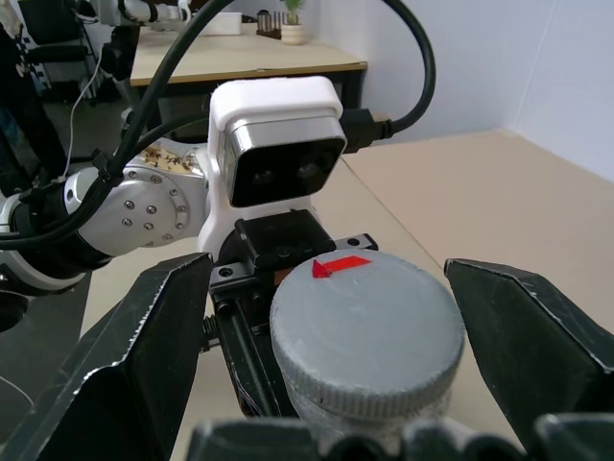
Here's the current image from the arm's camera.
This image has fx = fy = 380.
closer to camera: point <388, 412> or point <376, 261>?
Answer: Point <388, 412> and point <376, 261> differ in depth, and the closer of them is point <388, 412>.
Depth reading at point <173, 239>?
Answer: Point <173, 239> appears at a camera distance of 24.1 cm.
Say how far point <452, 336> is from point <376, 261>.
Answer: The segment joining point <452, 336> and point <376, 261> has a length of 2.9 cm.
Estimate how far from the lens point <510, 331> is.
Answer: Point <510, 331> lies at roughly 7.4 cm from the camera.
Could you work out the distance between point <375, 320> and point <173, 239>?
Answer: The real-world distance between point <375, 320> and point <173, 239> is approximately 18.2 cm.
